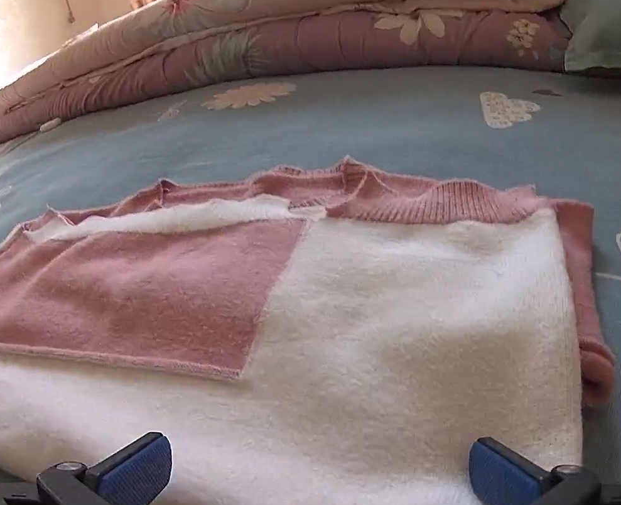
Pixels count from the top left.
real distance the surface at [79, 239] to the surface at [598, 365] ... 36.7 centimeters
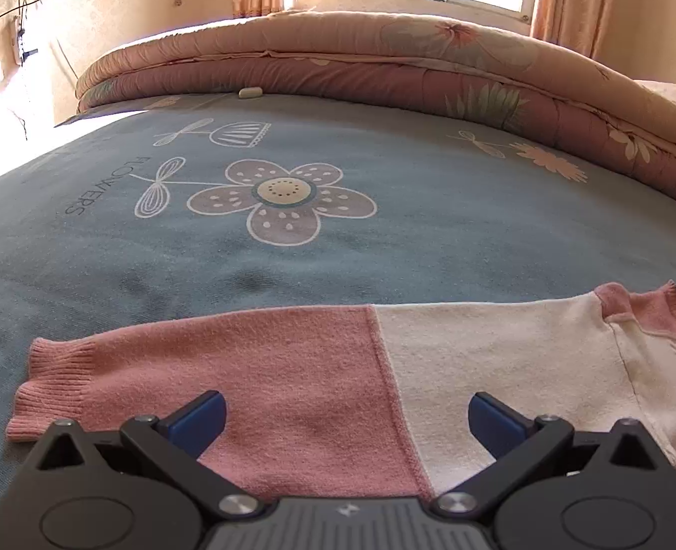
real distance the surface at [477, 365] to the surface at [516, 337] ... 4.1 centimeters
